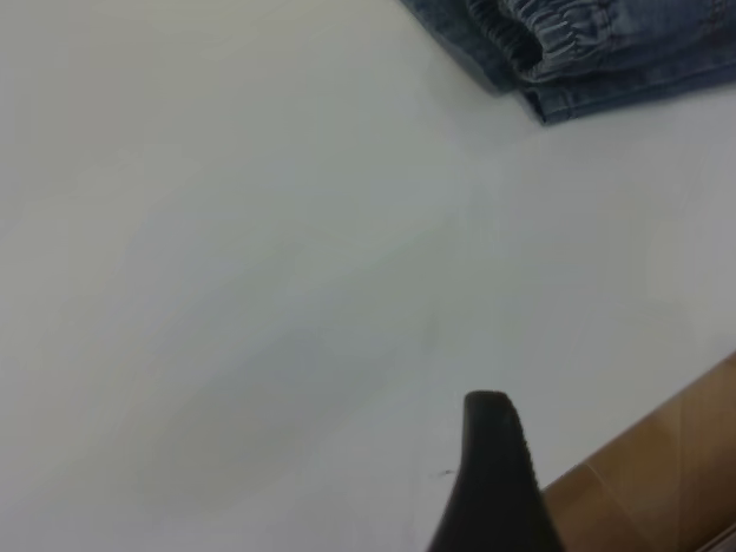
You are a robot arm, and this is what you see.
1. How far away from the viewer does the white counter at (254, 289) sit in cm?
45
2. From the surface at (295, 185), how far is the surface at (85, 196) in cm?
14
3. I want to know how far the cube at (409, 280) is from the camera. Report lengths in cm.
not found
